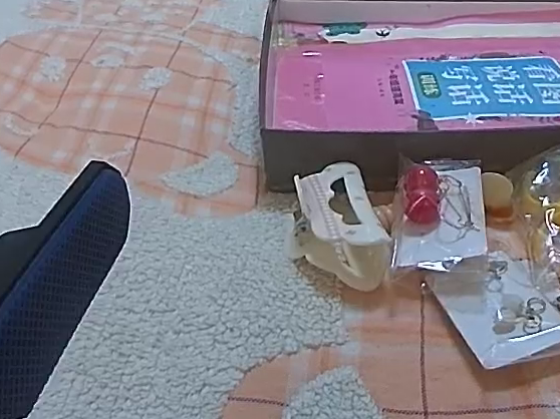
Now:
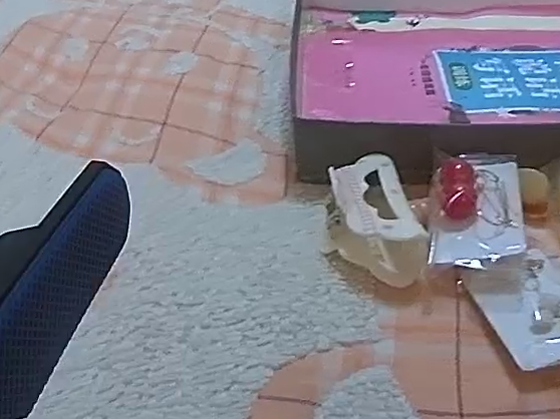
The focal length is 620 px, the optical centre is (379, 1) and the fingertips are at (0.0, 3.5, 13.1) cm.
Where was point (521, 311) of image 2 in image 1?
[484, 312]
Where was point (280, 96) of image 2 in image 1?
[251, 109]
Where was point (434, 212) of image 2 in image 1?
[397, 217]
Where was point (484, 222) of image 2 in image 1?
[446, 226]
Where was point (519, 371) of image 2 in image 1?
[482, 370]
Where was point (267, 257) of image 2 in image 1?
[237, 264]
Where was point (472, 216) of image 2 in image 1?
[434, 220]
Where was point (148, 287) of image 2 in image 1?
[122, 295]
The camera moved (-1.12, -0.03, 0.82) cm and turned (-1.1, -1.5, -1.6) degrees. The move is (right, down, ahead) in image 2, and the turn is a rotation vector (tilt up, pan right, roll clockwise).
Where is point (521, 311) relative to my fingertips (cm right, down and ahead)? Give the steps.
Match in image 1: (484, 312)
Lens distortion: too large to triangulate
Depth by eye: about 22.0 cm
Right of the camera: about 5.6 cm
Down from the camera: about 12.4 cm
From the fingertips = (right, down, depth) - fingertips = (5.6, 12.4, 22.0) - (0.0, 3.5, 13.1) = (5.6, 8.9, 8.9) cm
Is that point where the fingertips would close? no
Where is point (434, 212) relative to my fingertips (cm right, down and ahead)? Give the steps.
Match in image 1: (397, 217)
Lens distortion: small
Without the rotation = (397, 217) rotated by (1.1, 1.5, 1.6) degrees = (407, 205)
Parallax in x = 407 - 434 = -27 px
Pixels from centre = 407 - 379 = 28 px
Depth = (focal length * move right - pixels from centre * move ahead) / parallax = (620 * (-1.12) - 28 * 0.82) / (-27) = (-694.4 - 22.96) / (-27) = -717.36 / (-27) = 26.6 cm
Right of the camera: about 2.4 cm
Down from the camera: about 9.5 cm
From the fingertips = (right, down, depth) - fingertips = (2.4, 9.5, 26.6) - (0.0, 3.5, 13.1) = (2.4, 6.0, 13.5) cm
Is that point where the fingertips would close? no
